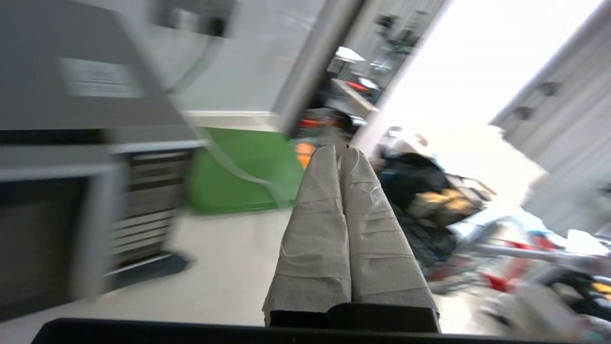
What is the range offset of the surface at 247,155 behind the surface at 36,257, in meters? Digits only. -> 0.507
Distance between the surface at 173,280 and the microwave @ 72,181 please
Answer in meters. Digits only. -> 0.285
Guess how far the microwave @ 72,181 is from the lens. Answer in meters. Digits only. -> 0.305
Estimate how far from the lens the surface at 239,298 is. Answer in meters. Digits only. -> 0.558
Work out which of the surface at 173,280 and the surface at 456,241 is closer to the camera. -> surface at 173,280
